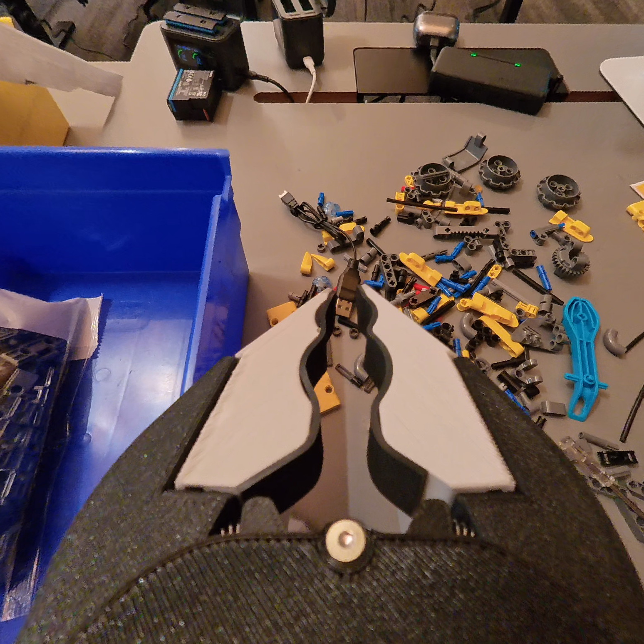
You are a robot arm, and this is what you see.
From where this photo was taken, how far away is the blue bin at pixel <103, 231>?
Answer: 25.2 centimeters
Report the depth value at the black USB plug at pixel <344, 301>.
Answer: 25.8 centimeters
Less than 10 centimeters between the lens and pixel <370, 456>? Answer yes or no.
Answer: yes
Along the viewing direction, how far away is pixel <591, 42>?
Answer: 42.4 centimeters
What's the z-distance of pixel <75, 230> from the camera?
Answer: 25.2 centimeters
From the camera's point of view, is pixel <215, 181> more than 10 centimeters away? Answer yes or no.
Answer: yes
